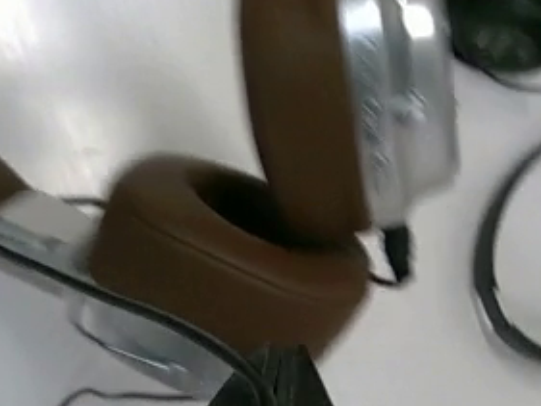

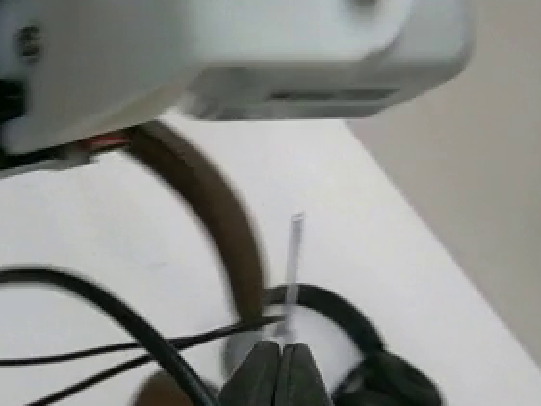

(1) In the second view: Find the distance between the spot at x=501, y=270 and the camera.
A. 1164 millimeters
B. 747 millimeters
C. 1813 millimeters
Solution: B
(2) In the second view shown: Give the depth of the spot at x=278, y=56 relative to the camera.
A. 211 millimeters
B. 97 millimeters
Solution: B
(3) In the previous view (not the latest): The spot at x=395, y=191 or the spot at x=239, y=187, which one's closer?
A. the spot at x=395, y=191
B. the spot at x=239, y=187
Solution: A
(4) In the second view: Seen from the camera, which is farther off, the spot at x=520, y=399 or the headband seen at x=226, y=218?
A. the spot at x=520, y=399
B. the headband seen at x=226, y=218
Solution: A
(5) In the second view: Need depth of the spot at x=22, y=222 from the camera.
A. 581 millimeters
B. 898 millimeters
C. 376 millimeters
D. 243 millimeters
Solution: A
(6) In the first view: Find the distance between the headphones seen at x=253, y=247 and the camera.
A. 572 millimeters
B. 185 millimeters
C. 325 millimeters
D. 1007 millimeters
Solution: B
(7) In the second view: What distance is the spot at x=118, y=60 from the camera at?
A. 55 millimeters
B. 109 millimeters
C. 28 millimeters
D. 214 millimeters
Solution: B
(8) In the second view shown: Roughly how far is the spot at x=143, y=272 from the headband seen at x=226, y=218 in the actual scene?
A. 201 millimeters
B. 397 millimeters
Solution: B
